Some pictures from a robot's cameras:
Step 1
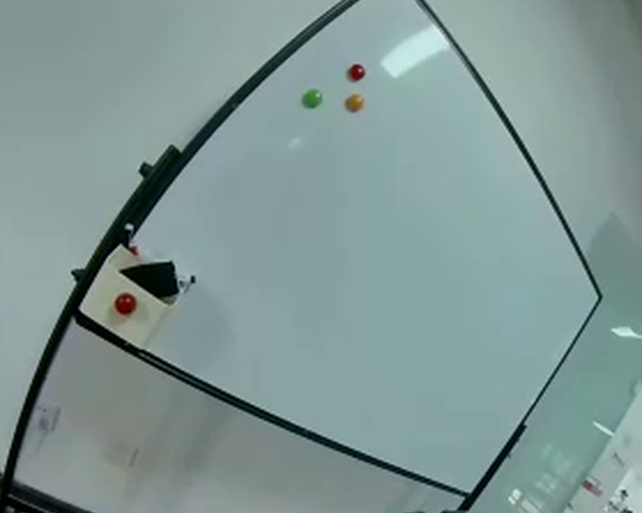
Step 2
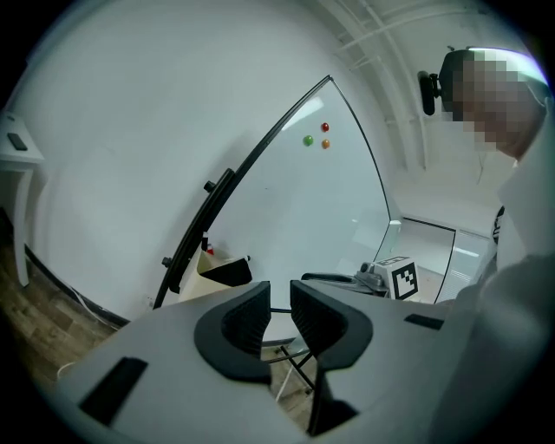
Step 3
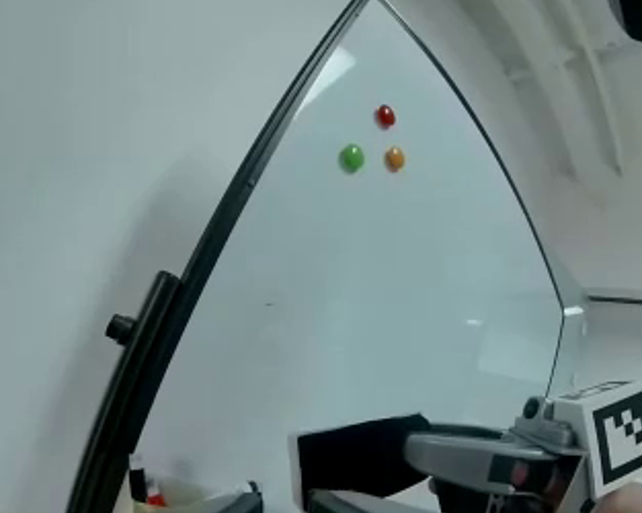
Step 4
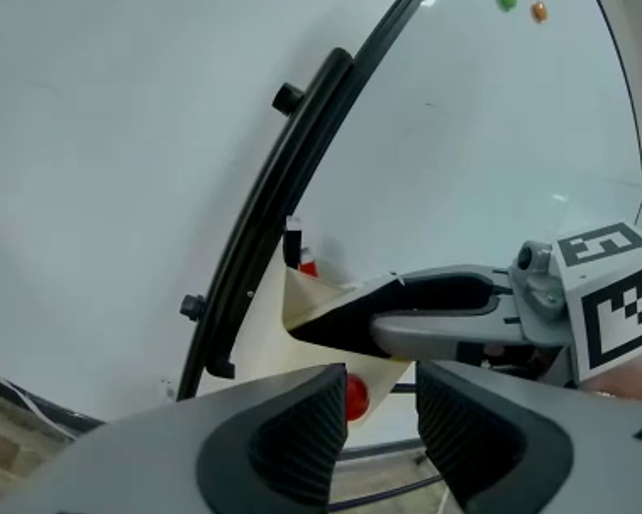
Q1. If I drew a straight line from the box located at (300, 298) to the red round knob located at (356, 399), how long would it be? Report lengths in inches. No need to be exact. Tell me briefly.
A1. Roughly 3 in in a straight line.

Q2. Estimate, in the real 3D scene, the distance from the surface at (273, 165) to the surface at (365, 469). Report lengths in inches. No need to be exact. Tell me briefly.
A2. Best guess: 53 in.

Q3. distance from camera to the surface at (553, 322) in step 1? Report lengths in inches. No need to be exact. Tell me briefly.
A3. Roughly 36 in from the viewpoint.

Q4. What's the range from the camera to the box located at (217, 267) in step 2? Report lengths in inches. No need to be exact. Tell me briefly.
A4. Looks like 9 in.

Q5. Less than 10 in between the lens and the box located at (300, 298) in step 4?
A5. yes

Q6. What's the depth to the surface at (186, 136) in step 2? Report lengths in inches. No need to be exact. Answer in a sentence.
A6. That's 8 in.

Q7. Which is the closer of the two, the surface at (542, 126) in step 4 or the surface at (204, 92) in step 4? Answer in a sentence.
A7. The surface at (204, 92) in step 4 is closest.

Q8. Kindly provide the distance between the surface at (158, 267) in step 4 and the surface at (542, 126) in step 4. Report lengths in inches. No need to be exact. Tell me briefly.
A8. Around 20 in, point to point.

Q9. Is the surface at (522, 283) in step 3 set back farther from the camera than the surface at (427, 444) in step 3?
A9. yes

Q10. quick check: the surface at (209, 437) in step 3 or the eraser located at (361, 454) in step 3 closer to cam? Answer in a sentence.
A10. The eraser located at (361, 454) in step 3 is closest.

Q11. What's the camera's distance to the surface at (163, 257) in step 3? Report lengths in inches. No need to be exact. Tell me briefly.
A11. Close to 9 in.

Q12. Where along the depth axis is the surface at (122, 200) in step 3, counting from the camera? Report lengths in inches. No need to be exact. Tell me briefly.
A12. Depth: 9 in.

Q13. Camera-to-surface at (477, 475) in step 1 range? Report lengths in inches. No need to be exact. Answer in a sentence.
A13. It's roughly 35 in from the lens.

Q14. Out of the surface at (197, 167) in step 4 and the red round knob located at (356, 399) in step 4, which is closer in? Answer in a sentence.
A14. Pretty sure it's the red round knob located at (356, 399) in step 4.

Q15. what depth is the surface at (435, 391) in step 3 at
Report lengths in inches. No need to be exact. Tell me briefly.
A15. About 18 in.

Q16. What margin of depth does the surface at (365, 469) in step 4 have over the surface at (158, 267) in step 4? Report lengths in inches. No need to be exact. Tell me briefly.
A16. Roughly 31 in.

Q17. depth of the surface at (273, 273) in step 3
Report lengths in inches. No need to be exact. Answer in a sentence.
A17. I'd say 12 in.

